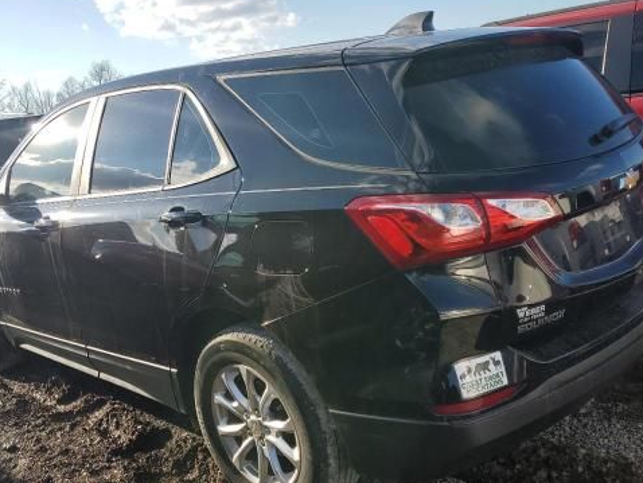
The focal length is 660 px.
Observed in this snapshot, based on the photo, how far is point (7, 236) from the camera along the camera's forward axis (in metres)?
3.96

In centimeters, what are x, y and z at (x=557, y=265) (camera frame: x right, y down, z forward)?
(76, 8, 216)

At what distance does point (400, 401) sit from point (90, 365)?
81.5 inches

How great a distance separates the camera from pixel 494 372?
206 centimetres

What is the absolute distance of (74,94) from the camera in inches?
148

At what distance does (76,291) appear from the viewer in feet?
11.1

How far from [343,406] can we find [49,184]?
2364 millimetres

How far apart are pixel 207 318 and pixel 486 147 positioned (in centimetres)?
129

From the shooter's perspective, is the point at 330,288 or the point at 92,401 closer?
the point at 330,288

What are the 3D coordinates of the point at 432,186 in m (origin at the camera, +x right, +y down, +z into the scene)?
(0.34, -0.17, 2.07)

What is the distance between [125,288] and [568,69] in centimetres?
213

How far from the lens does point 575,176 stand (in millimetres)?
2226

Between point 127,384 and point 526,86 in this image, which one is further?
point 127,384

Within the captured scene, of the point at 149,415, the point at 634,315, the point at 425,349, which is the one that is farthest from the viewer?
the point at 149,415

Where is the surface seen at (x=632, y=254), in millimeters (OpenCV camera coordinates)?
(1157, 51, 2509)

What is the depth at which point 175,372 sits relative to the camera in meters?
2.92

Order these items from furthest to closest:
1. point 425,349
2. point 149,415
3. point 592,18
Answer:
point 592,18 → point 149,415 → point 425,349

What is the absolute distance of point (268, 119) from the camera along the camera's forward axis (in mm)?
2531

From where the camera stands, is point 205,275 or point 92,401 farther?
point 92,401

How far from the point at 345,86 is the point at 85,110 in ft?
6.04

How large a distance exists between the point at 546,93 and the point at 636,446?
1.57 metres

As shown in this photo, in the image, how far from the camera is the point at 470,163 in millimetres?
2126

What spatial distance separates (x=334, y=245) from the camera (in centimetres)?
219
